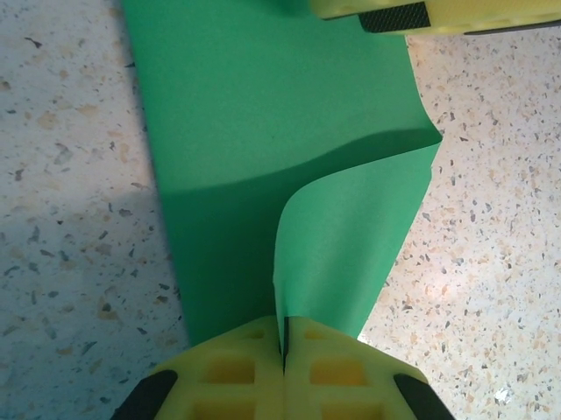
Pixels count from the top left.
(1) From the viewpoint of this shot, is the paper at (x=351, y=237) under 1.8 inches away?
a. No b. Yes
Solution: a.
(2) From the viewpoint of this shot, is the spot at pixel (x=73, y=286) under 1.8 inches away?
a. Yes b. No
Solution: b.
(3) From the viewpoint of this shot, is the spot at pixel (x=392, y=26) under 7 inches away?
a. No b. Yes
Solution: b.
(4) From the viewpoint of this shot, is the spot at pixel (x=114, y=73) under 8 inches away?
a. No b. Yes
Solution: b.
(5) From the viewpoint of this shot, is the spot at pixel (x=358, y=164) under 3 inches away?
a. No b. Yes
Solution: a.
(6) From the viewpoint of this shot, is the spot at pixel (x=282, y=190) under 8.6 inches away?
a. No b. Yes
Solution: b.
